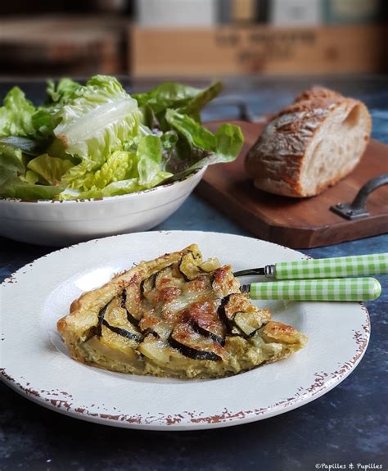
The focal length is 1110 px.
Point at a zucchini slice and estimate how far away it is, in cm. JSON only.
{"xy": [194, 343], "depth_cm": 72.2}
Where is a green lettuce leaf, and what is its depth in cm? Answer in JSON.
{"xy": [97, 124], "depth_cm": 92.9}
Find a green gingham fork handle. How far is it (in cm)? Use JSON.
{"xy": [318, 289], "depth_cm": 78.7}
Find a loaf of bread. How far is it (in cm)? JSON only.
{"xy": [309, 144], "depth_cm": 104.4}
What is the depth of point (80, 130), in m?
0.916
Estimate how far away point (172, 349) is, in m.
0.723
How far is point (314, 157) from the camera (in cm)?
106.8
